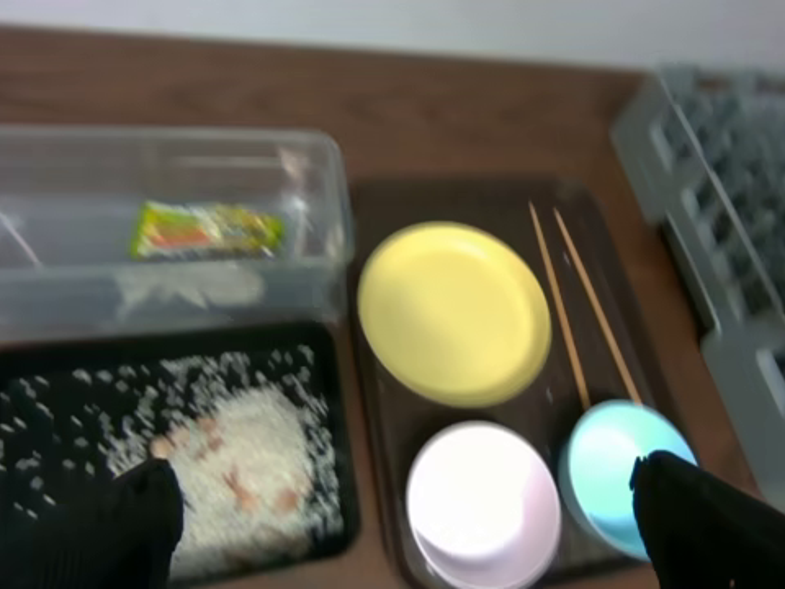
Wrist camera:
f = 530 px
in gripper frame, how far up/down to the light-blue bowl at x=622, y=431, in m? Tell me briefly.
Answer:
Move the gripper 0.248 m down.
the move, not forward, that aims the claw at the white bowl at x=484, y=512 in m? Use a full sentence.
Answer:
The planar move that aligns the end effector with the white bowl at x=484, y=512 is 0.066 m right and 0.271 m down.
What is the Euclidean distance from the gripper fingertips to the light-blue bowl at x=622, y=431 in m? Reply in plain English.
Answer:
Straight-line range from the fingertips to the light-blue bowl at x=622, y=431: 0.440 m.
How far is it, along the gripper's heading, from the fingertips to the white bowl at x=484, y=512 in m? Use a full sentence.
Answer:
The approach-axis offset between the TCP and the white bowl at x=484, y=512 is 0.234 m.
